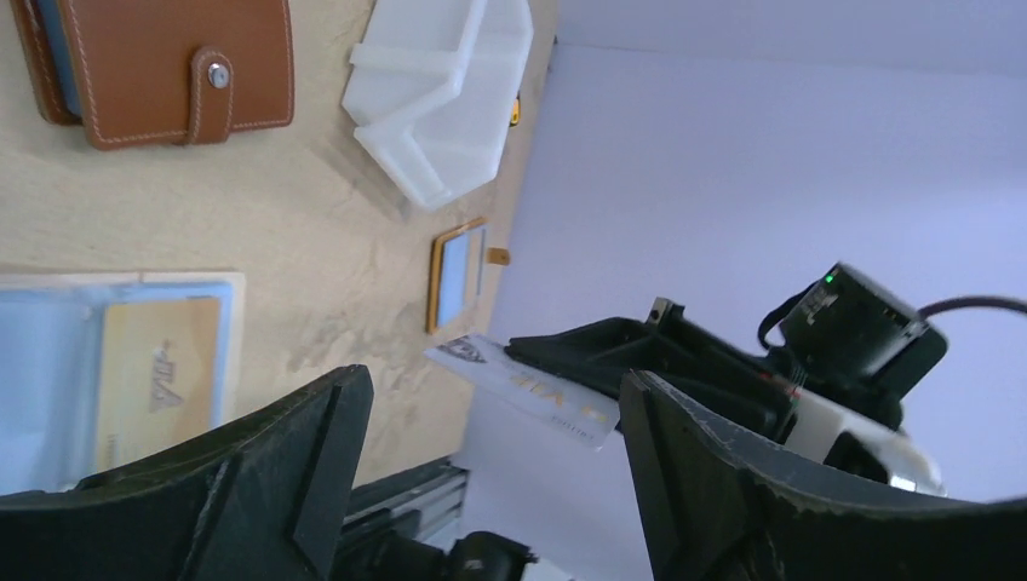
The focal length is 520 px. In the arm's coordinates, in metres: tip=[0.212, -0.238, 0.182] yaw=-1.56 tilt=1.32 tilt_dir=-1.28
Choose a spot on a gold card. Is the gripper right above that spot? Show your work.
Gold card: pixel (159, 333)
Where the gripper would land: (40, 293)
Error right in the image ~ 0.031 m
Error up in the image ~ -0.039 m
Image right, in the arm's axes = (cos(yaw), sin(yaw)) = (cos(-1.56), sin(-1.56)) = (0.011, -1.000)
Image up, in the arm's axes = (-sin(yaw), cos(yaw)) = (1.000, 0.011)
Move = error right * image right + error up * image up = 0.031 * (0.011, -1.000) + (-0.039) * (1.000, 0.011) = (-0.039, -0.031) m
Goal = tip + move = (0.212, -0.238) + (-0.039, -0.031) = (0.173, -0.269) m
Length of the move = sqrt((-0.039)**2 + (-0.031)**2) = 0.050 m
Lined up (within 0.02 m)? 0.050 >= 0.02, so no
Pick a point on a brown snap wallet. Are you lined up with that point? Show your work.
Brown snap wallet: pixel (159, 72)
Where the gripper would land: (40, 293)
Error right in the image ~ 0.061 m
Error up in the image ~ 0.064 m
Image right, in the arm's axes = (cos(yaw), sin(yaw)) = (cos(-1.56), sin(-1.56)) = (0.011, -1.000)
Image up, in the arm's axes = (-sin(yaw), cos(yaw)) = (1.000, 0.011)
Move = error right * image right + error up * image up = 0.061 * (0.011, -1.000) + 0.064 * (1.000, 0.011) = (0.065, -0.060) m
Goal = tip + move = (0.212, -0.238) + (0.065, -0.060) = (0.277, -0.298) m
Length of the move = sqrt(0.065**2 + (-0.060)**2) = 0.088 m
Lined up (within 0.02 m)? 0.088 >= 0.02, so no
